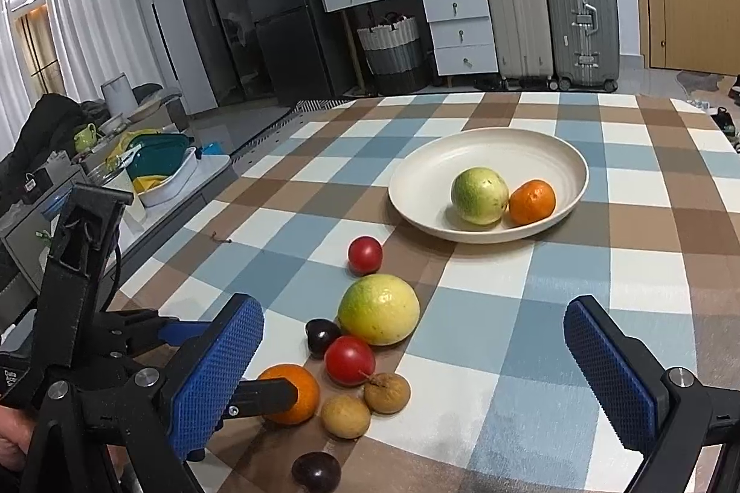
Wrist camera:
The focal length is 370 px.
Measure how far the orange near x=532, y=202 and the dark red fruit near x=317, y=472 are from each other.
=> 9.8 inches
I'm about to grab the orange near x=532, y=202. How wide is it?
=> 1.6 inches
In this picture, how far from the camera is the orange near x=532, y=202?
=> 11.5 inches
